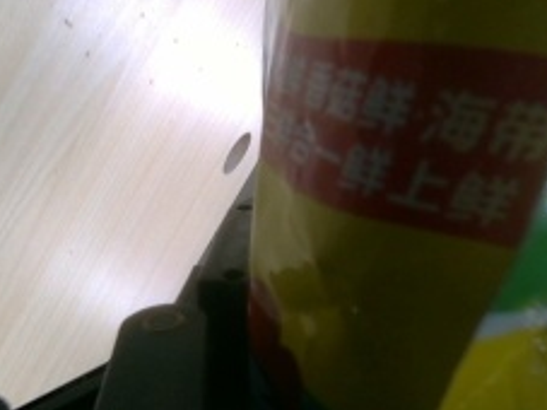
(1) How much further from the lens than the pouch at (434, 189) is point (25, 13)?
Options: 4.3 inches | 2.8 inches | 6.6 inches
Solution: 6.6 inches
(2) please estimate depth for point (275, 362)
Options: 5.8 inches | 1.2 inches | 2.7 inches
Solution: 2.7 inches
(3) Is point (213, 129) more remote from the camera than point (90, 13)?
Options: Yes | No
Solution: Yes
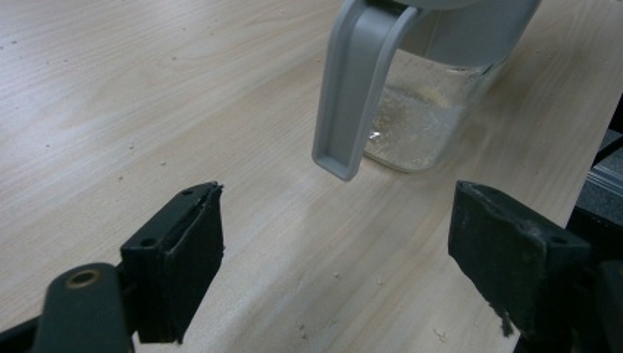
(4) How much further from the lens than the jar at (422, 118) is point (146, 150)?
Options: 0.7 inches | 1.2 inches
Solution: 1.2 inches
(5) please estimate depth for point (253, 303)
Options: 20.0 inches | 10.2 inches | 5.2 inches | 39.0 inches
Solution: 5.2 inches
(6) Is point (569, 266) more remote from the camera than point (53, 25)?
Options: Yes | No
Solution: No
